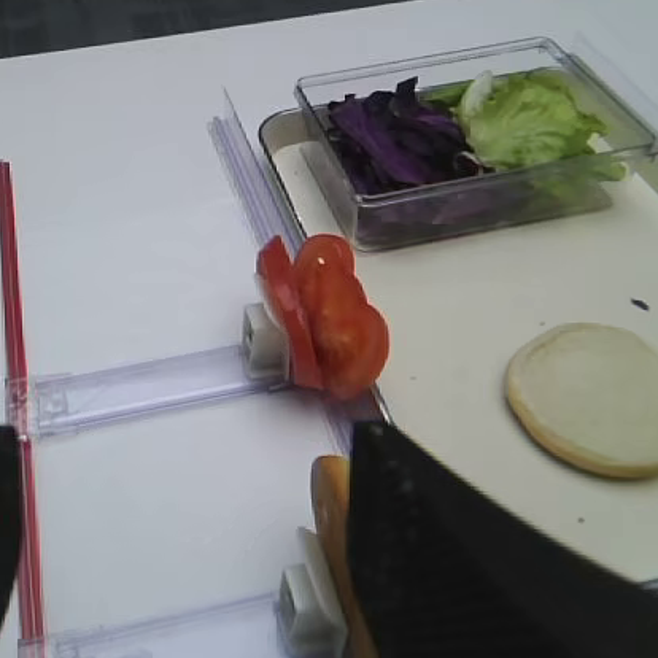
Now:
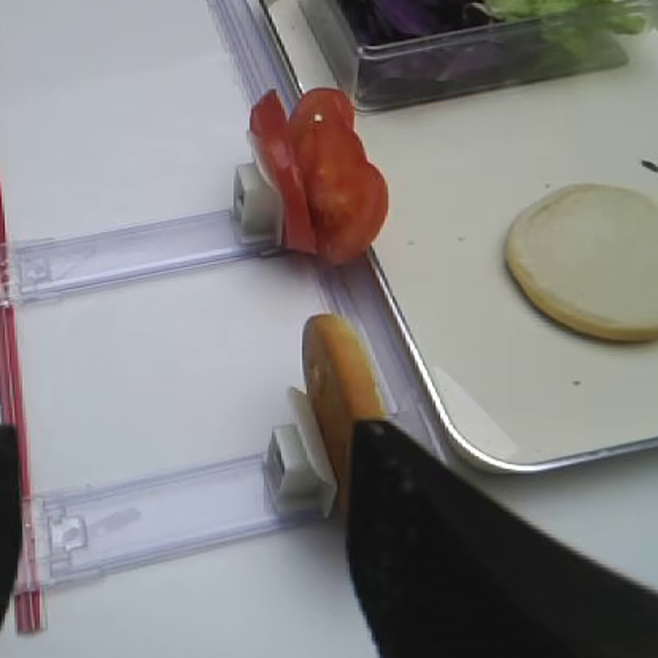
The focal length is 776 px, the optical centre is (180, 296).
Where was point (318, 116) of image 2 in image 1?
[321, 260]
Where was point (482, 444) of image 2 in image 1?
hidden
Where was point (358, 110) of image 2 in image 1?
[359, 250]
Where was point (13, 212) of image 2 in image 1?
[33, 347]
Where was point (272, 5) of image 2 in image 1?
[276, 153]
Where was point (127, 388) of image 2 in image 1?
[141, 523]
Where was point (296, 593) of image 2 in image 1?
out of view
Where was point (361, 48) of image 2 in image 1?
[359, 197]
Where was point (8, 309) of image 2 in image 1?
[26, 443]
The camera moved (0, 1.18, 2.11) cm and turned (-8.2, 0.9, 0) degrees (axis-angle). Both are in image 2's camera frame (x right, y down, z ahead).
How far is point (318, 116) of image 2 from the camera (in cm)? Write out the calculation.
Match in image 1: (321, 260)
Lens distortion: small
With the camera's turn undone = (321, 260) rotated by (8.2, -0.9, 0) degrees = (311, 147)
Disparity in y = 147 - 116 = 31 px
Pixels from centre = 147 - 296 = -149 px
Depth = (focal length × move down - pixels from centre × move ahead) / disparity = (776 × 1.18 - (-149) × 2.11) / 31 = (915.68 - (-314.39)) / 31 = 1230.07 / 31 = 39.7 cm
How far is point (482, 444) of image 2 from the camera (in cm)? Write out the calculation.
Match in image 1: hidden, so can't triangulate
Estimated depth ≈ 34.6 cm
